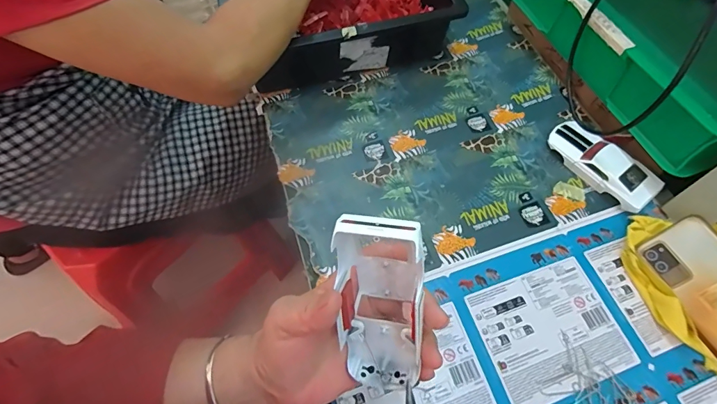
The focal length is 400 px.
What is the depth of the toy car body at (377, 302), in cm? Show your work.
Edge pixels: (379, 217), (379, 391)
Actual size ≈ 11.5 cm
Apparent size = 391 - 217 = 174 px
Depth = focal length * actual size / apparent size = 400 * 11.5 / 174 = 26.4 cm
